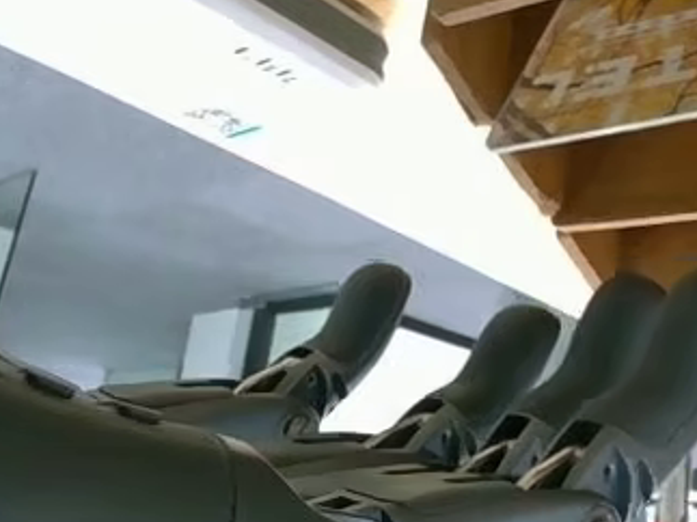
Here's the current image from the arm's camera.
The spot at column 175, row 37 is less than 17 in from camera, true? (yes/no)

yes

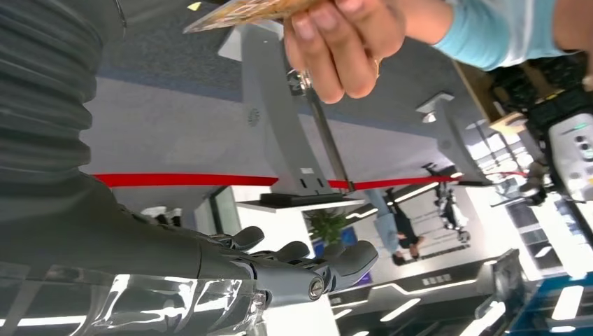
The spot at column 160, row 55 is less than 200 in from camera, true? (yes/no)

yes

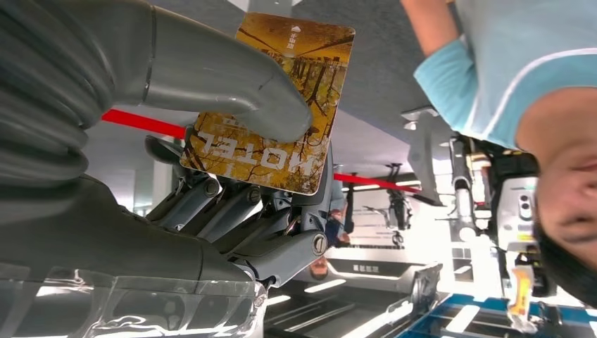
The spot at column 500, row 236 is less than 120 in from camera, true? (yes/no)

yes

